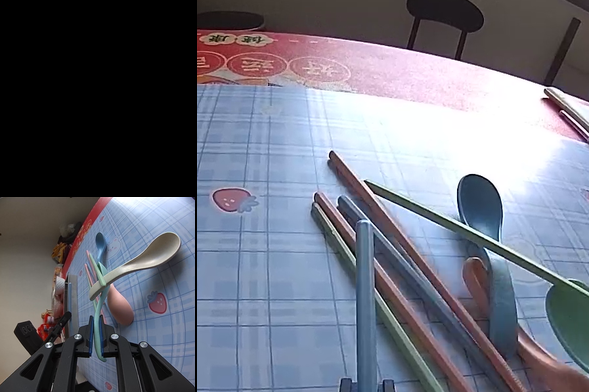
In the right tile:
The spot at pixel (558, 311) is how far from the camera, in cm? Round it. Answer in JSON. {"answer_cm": 20}
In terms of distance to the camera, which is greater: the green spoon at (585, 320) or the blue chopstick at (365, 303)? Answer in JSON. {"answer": "green spoon"}
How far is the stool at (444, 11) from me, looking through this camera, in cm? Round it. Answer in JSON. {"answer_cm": 119}
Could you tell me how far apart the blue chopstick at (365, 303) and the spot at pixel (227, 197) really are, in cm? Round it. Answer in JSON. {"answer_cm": 15}
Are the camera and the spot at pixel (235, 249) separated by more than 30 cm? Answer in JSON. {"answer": false}
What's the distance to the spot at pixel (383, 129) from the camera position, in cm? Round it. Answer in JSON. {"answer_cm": 37}
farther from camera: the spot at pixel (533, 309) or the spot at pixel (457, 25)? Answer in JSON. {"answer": "spot at pixel (457, 25)"}
